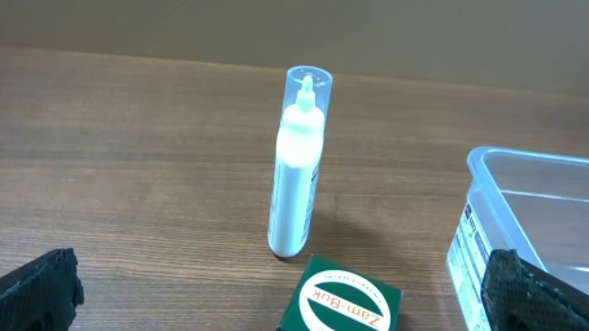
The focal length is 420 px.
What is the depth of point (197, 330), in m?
0.262
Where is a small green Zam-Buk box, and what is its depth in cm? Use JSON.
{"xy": [341, 313], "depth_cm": 25.4}
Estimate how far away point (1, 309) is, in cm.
7.0
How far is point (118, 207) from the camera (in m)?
0.349
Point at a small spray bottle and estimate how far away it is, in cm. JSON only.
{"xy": [306, 94], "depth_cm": 27.1}
